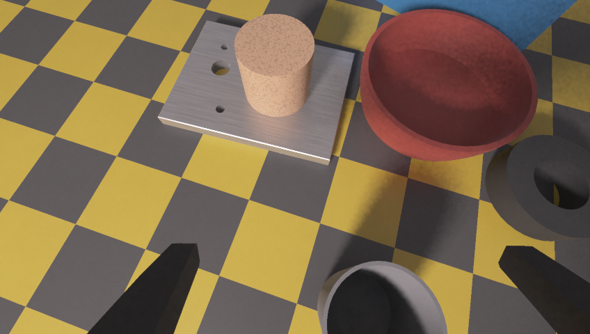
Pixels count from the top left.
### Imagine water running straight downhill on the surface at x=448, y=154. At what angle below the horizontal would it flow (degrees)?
Around 83°.

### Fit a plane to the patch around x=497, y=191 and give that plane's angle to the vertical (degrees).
Around 0°.

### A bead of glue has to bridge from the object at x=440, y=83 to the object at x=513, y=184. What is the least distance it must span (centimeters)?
Around 0.8 cm.

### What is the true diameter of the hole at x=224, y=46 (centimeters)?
Around 0.6 cm.

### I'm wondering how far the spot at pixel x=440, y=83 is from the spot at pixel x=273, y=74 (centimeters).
Around 13.0 cm.

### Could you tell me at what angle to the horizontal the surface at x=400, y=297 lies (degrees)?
Around 86°.

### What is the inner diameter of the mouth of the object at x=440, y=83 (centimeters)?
Around 10.1 cm.

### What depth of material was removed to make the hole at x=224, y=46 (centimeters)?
Around 0.4 cm.

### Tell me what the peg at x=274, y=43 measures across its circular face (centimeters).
Around 4.5 cm.

